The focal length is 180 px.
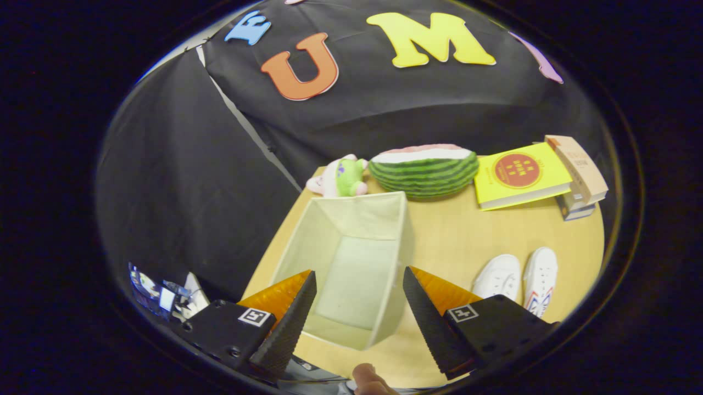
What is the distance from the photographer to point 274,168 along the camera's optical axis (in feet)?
2.952

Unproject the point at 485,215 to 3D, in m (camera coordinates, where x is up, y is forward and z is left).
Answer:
(-0.043, 0.337, -0.308)

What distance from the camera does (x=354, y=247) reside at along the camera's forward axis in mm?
415

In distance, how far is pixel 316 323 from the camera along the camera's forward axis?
272 mm

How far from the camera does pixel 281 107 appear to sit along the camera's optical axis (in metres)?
0.623

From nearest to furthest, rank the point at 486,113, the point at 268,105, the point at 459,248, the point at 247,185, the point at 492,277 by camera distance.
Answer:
the point at 492,277, the point at 459,248, the point at 486,113, the point at 268,105, the point at 247,185

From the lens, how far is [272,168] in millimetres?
884

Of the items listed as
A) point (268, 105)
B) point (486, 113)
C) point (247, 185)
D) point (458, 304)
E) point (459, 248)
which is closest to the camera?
point (458, 304)

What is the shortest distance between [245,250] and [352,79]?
1.011 meters

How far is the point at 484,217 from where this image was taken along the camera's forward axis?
336mm

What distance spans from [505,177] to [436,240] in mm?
257

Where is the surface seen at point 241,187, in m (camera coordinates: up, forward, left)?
(0.070, 0.747, 0.571)

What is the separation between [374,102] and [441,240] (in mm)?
530

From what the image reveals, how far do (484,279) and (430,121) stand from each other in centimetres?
55.4

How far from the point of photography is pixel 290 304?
0.084 m

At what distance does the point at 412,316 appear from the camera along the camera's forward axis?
248 millimetres

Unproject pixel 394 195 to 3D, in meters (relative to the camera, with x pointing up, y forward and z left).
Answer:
(0.007, 0.274, -0.059)

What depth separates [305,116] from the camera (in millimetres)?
639

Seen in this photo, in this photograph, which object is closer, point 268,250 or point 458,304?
point 458,304

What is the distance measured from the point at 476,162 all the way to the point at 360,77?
0.472 metres

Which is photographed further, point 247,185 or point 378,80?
point 247,185

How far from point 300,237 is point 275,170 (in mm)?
737
